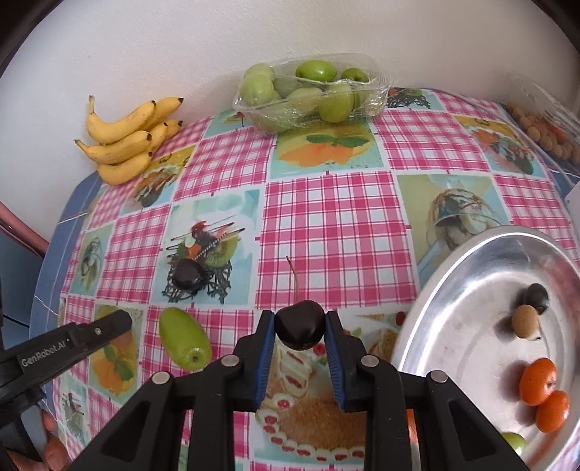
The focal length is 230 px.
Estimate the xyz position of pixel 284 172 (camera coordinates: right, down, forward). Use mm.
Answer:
(-6, -65, 232)

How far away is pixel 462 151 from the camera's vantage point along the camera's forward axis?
0.195 meters

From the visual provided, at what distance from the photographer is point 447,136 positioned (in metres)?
0.212

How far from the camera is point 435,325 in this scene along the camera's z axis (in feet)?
0.416

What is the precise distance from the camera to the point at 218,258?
0.204 metres

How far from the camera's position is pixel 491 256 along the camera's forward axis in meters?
0.124

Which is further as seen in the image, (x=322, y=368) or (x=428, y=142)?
(x=428, y=142)

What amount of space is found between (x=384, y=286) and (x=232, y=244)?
134mm

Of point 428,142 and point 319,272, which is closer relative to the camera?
point 319,272

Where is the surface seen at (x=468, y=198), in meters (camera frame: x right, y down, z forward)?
(0.167, -0.039, 0.169)

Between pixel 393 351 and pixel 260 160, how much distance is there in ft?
0.741

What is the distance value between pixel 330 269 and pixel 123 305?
0.233 m

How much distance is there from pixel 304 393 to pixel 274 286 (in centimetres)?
8.5

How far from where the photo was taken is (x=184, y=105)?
1.125 feet

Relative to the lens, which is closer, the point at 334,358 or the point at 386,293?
the point at 334,358

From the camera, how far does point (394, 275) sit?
0.519 ft

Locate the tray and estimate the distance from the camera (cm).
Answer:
(462,289), 13.1 cm

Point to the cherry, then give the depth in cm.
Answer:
(301,325), 11.0 cm

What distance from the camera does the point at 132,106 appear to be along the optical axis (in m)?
0.322
